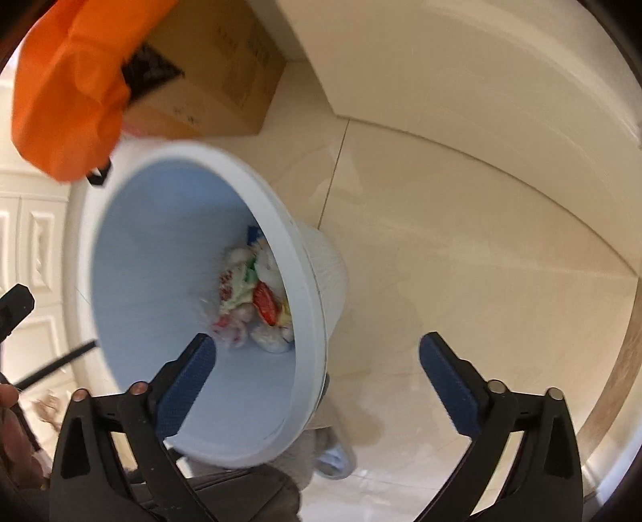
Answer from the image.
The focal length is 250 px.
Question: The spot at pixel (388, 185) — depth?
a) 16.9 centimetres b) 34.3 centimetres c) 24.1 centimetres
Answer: b

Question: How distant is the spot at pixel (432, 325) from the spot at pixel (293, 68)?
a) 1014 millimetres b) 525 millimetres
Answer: b

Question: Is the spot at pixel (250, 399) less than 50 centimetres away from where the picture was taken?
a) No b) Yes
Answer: b

